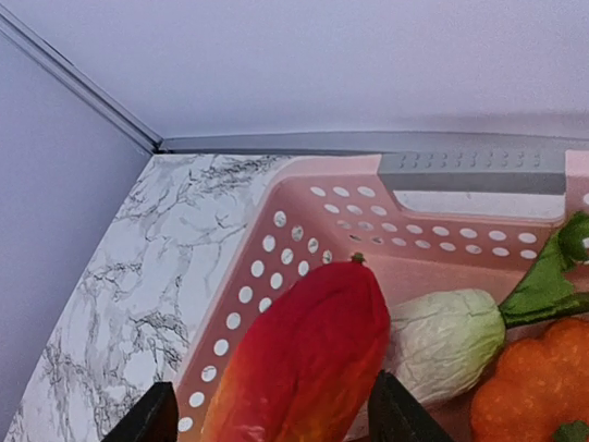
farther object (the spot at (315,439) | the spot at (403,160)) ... The spot at (403,160)
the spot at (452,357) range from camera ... 13.1 cm
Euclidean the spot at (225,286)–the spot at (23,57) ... 55.7 cm
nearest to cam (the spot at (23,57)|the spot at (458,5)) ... The spot at (458,5)
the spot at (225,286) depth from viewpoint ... 18.0 cm
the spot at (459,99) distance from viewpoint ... 22.7 cm
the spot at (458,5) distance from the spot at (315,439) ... 20.7 cm
